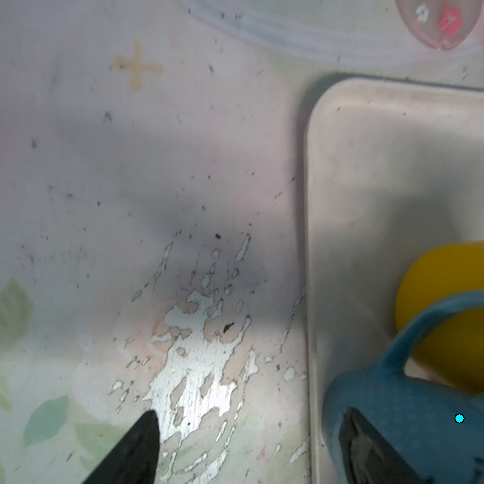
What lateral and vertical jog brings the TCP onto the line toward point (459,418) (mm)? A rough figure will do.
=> 77 millimetres to the right, 4 millimetres down
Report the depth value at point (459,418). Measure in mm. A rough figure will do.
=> 98 millimetres
